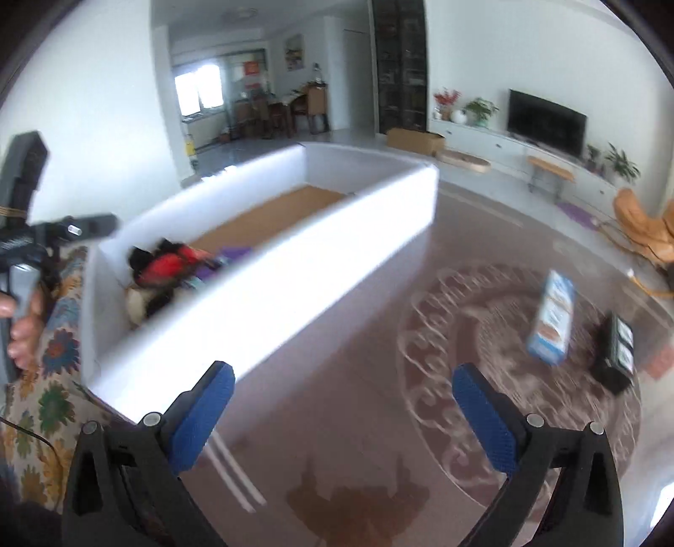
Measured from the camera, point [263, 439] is 18.5 cm away.
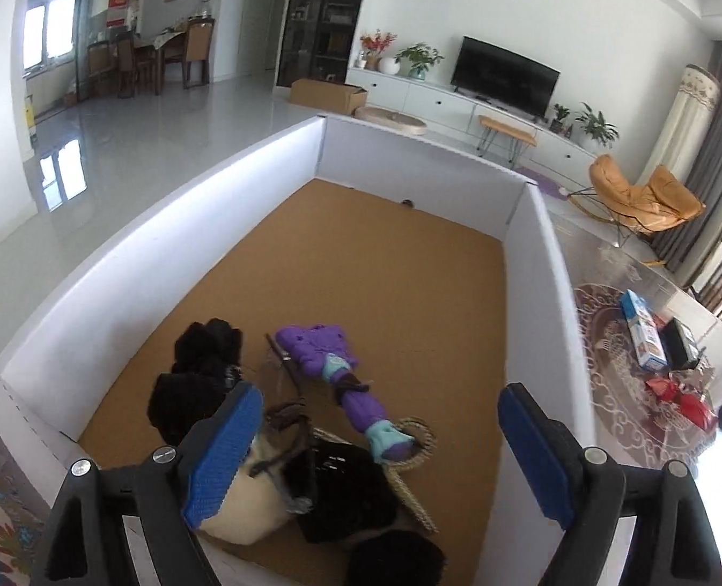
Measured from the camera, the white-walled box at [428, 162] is 40.5 cm away.
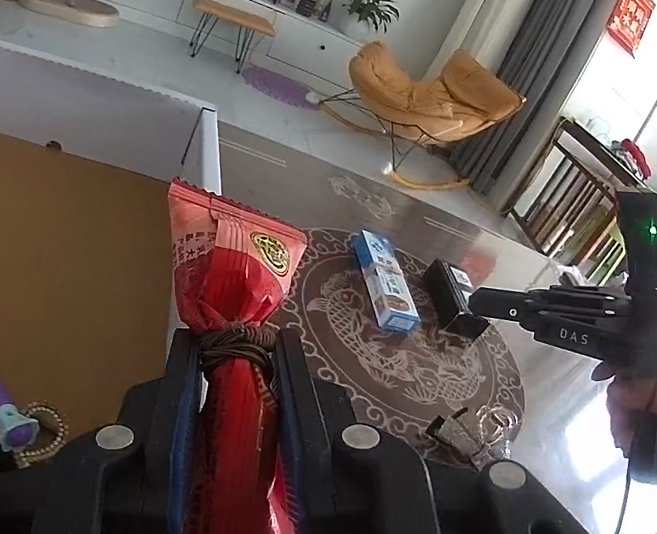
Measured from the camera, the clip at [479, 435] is 47.9 cm away.
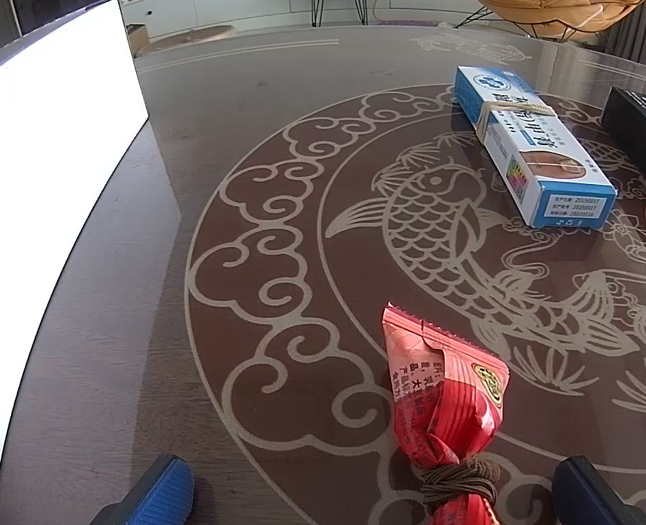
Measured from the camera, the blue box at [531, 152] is 17.6 cm away.
